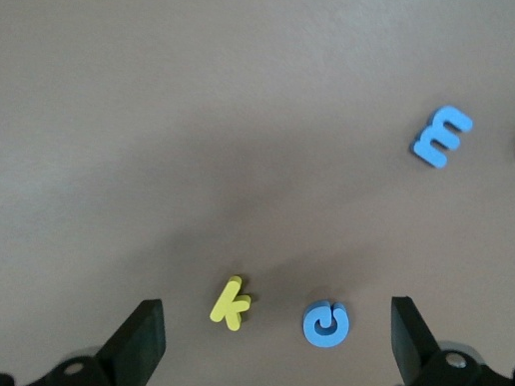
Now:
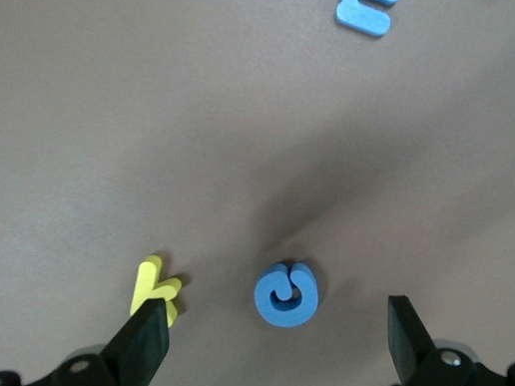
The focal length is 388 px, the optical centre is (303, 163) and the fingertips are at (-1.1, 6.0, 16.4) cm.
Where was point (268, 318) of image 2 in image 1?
[310, 339]
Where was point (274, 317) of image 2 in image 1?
[315, 339]
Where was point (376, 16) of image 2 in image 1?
[439, 155]
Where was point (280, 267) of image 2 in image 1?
[326, 304]
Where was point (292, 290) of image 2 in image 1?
[331, 321]
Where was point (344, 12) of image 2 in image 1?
[419, 148]
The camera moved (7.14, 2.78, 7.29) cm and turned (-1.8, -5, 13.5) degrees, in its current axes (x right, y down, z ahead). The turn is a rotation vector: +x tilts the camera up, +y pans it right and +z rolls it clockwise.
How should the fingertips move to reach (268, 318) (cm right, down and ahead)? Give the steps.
In image 1: (310, 339)
Lens distortion: small
Corrected for the turn = (310, 339) rotated by (1.8, 5, -13.5) degrees = (383, 316)
Disparity in x = 383 − 268 = 115 px
Pixels from centre = 383 − 303 = 80 px
Depth = (focal length × move right − pixels from centre × move ahead) / disparity = (388 × 7.14 − 80 × 7.29) / 115 = (2770.32 − 583.2) / 115 = 2187.12 / 115 = 19.0 cm
Right of the camera = (x − centre x) × depth / focal length = (268 − 303) × 19.0 / 388 = -1.7 cm
Down from the camera = (y − centre y) × depth / focal length = (318 − 163) × 19.0 / 388 = 7.6 cm
From the fingertips = (right, down, depth) − fingertips = (-1.7, 7.6, 19.0) − (-1.1, 6.0, 16.4) = (-0.6, 1.6, 2.6) cm
Would the fingertips close on that exact spot? no
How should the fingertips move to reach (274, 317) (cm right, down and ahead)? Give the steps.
In image 1: (315, 339)
Lens distortion: small
Corrected for the turn = (315, 339) rotated by (1.8, 5, -13.5) degrees = (388, 315)
Disparity in x = 388 − 274 = 114 px
Pixels from centre = 388 − 303 = 85 px
Depth = (focal length × move right − pixels from centre × move ahead) / disparity = (388 × 7.14 − 85 × 7.29) / 114 = (2770.32 − 619.65) / 114 = 2150.67 / 114 = 18.9 cm
Right of the camera = (x − centre x) × depth / focal length = (274 − 303) × 18.9 / 388 = -1.4 cm
Down from the camera = (y − centre y) × depth / focal length = (317 − 163) × 18.9 / 388 = 7.5 cm
From the fingertips = (right, down, depth) − fingertips = (-1.4, 7.5, 18.9) − (-1.1, 6.0, 16.4) = (-0.3, 1.5, 2.5) cm
Would the fingertips close on that exact spot? no
